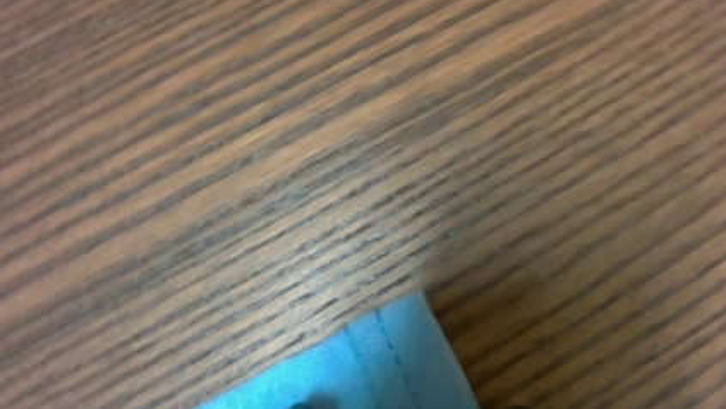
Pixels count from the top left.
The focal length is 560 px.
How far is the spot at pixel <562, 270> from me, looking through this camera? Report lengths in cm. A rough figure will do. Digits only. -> 10
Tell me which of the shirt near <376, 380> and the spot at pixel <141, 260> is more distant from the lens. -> spot at pixel <141, 260>
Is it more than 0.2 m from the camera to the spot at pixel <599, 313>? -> No.
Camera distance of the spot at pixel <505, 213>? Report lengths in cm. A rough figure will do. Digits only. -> 10
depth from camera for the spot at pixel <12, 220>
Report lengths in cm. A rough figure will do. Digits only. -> 11
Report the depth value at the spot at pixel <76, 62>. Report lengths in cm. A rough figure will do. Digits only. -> 12
